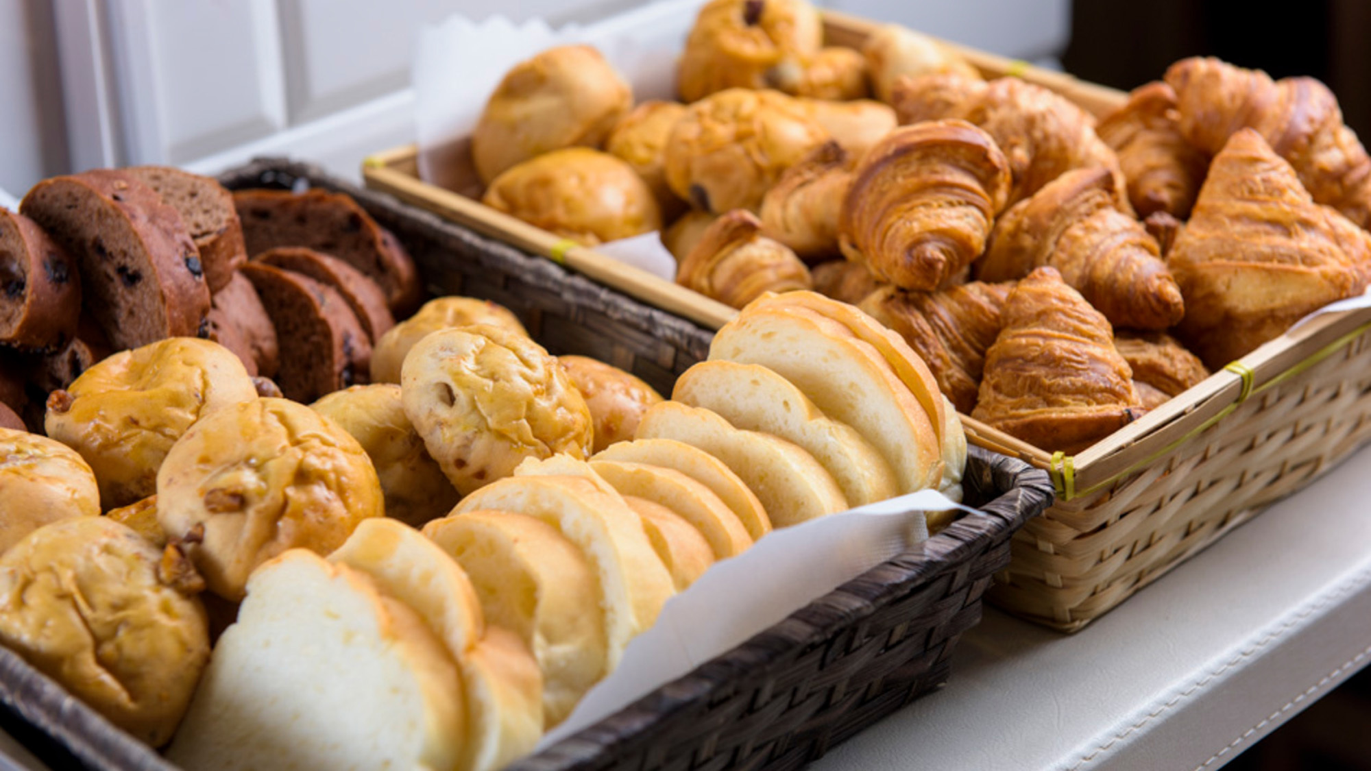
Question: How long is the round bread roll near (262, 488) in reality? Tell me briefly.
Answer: The estimate for the length of the round bread roll near (262, 488) is 2.6 inches.

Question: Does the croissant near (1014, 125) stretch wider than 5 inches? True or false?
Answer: False

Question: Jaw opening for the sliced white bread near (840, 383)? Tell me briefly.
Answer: The physical width of the sliced white bread near (840, 383) comes out to 3.2 inches.

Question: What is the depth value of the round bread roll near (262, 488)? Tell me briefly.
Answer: In camera coordinates, the round bread roll near (262, 488) has a depth of 23.5 inches.

